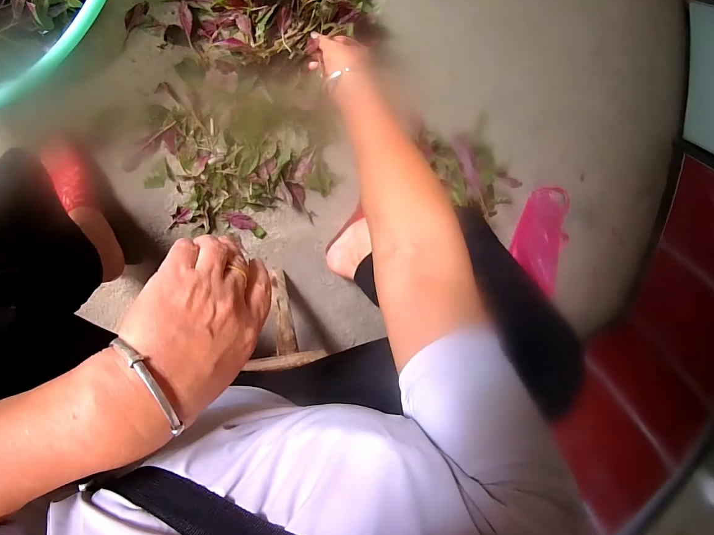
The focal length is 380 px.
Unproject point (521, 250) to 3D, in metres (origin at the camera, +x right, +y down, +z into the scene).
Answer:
(0.388, -0.040, 0.831)

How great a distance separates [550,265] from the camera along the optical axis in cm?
77.3

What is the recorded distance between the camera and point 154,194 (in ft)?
1.627

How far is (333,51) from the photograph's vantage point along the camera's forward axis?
0.388 meters

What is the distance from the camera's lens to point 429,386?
0.231 metres

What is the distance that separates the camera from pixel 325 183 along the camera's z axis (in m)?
0.605

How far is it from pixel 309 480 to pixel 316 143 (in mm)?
498

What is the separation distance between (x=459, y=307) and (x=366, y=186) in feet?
0.455

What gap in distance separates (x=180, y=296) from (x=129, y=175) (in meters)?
0.393

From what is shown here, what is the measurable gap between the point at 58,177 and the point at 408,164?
1.498 feet

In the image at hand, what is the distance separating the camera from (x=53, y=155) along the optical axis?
1.261 ft

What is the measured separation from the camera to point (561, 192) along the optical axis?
83.8cm

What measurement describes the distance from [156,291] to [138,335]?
0.027 m

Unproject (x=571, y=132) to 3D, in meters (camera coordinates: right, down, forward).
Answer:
(0.534, -0.322, 0.775)

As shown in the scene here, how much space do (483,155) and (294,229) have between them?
38.9 centimetres

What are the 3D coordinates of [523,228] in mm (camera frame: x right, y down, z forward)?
(392, -90, 824)

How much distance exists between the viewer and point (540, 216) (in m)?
0.773

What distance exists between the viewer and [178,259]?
0.198m
